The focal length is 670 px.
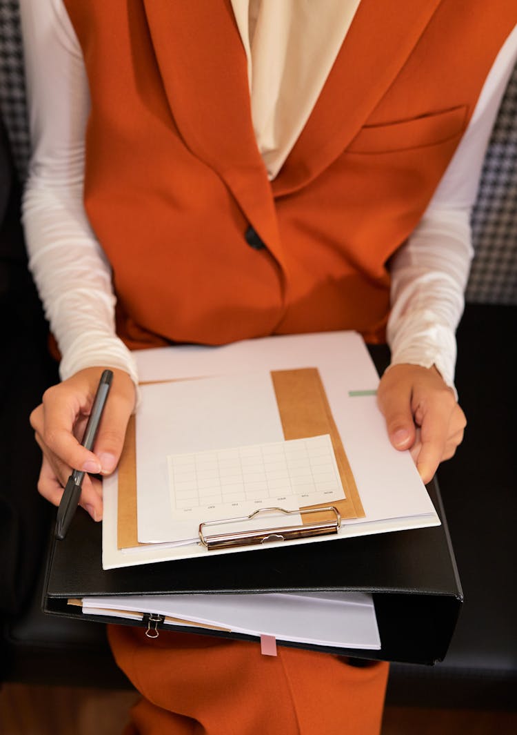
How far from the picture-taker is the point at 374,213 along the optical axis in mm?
872

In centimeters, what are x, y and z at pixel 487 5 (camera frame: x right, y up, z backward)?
(25, 40, -74)

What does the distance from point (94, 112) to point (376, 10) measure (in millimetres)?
338

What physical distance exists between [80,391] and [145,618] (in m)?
0.24

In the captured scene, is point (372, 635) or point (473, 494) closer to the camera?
point (372, 635)

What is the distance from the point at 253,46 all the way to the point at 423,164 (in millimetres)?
254

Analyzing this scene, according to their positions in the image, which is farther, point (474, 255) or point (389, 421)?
point (474, 255)

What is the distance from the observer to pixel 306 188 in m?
0.86

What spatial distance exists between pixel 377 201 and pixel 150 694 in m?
0.65

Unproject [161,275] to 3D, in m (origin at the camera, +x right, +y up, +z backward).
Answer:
(-0.12, 0.12, -0.87)

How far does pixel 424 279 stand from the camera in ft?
2.96

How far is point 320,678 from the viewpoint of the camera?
71 cm

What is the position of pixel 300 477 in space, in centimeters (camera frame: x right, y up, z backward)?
(4, -11, -65)

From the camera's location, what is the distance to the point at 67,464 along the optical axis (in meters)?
0.67

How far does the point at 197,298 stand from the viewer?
34.6 inches

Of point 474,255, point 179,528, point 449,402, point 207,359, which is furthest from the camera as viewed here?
point 474,255

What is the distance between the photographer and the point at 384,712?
100 cm

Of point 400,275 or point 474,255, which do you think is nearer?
point 400,275

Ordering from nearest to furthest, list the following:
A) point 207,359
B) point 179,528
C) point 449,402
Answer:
1. point 179,528
2. point 449,402
3. point 207,359

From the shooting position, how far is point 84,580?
0.61 m

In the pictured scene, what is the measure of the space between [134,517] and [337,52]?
1.79 feet

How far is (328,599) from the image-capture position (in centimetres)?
70

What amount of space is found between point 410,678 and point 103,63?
80 cm
